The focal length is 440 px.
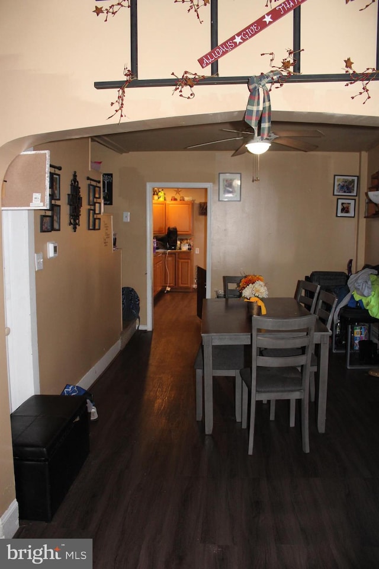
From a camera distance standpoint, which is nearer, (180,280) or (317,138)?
(317,138)

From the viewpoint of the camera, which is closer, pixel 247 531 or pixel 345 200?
pixel 247 531

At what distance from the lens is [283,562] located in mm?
2074

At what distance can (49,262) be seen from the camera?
3285mm

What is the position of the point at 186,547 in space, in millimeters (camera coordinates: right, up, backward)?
(-13, -1299, -2170)

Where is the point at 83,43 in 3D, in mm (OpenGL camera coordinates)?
(-488, 1105, -2018)

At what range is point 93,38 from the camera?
6.63ft

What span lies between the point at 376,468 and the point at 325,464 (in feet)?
1.06

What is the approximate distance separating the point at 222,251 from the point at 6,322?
13.3ft

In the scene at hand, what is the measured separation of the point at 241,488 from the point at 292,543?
1.66 feet

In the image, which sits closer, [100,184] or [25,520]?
[25,520]

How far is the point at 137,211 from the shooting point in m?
6.43

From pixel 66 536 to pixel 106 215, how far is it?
3301 mm

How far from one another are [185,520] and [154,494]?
0.29 meters

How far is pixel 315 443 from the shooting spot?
318cm

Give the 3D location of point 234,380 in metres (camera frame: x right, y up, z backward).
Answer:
(0.46, -0.97, -4.48)

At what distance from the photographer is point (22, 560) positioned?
2082 millimetres

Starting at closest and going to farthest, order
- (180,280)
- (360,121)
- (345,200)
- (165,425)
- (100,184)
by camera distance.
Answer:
(360,121), (165,425), (100,184), (345,200), (180,280)

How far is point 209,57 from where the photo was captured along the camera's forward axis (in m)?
1.96

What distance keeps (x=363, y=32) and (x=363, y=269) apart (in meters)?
3.59

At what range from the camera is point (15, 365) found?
9.58 feet

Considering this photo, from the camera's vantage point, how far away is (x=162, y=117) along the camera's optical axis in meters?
2.00

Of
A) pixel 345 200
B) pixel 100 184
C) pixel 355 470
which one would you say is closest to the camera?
pixel 355 470
